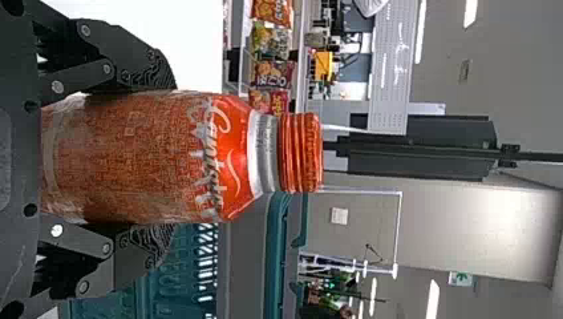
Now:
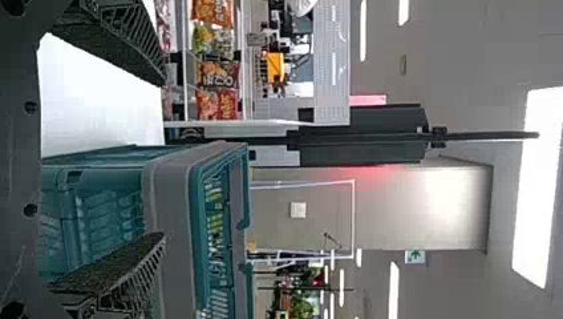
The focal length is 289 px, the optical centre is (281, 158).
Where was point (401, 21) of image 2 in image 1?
[466, 23]
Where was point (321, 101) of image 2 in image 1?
[377, 107]
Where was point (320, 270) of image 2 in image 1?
[351, 276]
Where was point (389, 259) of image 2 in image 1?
[430, 278]
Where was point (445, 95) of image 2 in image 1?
[513, 106]
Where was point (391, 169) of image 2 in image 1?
[444, 184]
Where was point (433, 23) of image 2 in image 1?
[506, 25]
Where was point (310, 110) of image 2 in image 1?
[363, 116]
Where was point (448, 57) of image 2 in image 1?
[521, 64]
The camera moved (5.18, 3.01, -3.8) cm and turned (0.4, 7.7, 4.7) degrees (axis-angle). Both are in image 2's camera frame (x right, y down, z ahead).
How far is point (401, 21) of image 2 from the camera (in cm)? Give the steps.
In image 1: (466, 23)
Lens distortion: small
Corrected for the turn = (466, 23) rotated by (-0.4, -7.7, -4.7) degrees = (404, 23)
Disparity in x = 404 - 401 = 3 px, too small to triangulate
Estimated depth ≈ 416.9 cm
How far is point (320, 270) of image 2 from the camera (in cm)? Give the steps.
In image 1: (351, 276)
Lens distortion: small
Corrected for the turn = (351, 276) rotated by (-0.4, -7.7, -4.7) degrees = (320, 271)
Disparity in y = 271 - 270 = 1 px, too small to triangulate
Estimated depth ≈ 649.2 cm
